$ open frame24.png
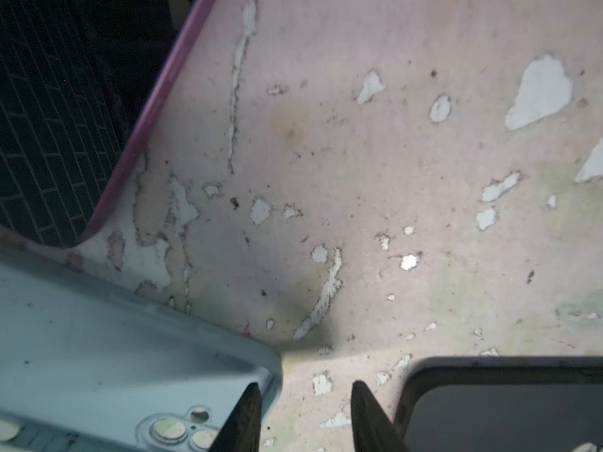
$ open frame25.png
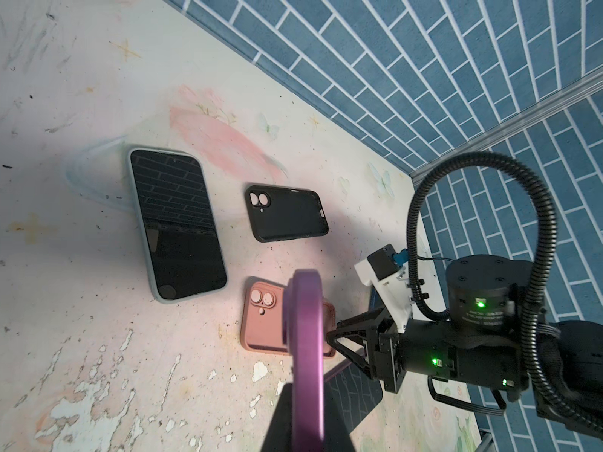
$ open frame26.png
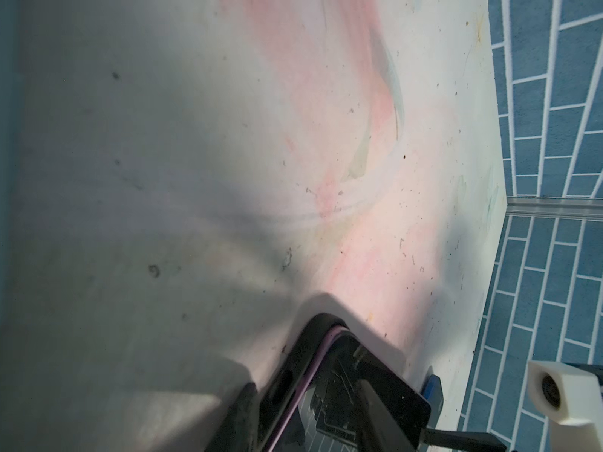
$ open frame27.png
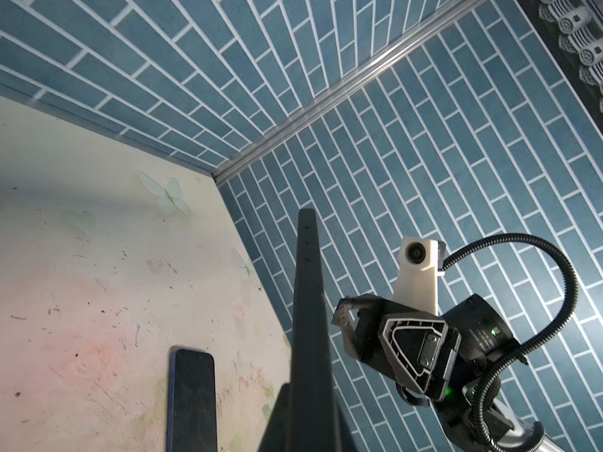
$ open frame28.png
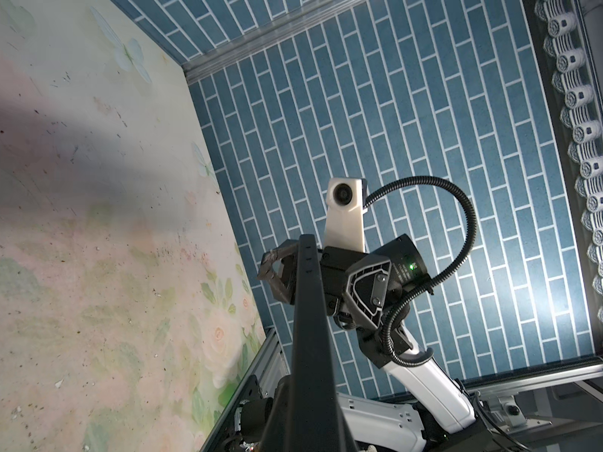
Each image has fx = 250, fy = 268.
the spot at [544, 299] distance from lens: 25 in
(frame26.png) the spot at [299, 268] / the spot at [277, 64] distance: 3 in
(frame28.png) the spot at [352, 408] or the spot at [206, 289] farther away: the spot at [206, 289]
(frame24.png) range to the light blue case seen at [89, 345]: 4 in
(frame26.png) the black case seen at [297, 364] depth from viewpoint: 4 in
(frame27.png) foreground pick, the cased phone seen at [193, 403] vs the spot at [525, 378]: the cased phone seen at [193, 403]
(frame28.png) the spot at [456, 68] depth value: 26 in
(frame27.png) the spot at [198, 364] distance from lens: 14 in
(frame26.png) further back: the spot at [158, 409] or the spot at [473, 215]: the spot at [473, 215]
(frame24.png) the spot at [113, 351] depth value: 4 in
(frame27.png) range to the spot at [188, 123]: 21 in
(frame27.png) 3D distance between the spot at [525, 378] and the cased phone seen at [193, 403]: 29 in
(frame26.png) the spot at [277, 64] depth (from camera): 4 in
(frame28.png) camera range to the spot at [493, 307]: 26 in
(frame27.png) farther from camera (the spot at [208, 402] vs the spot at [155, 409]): the spot at [208, 402]
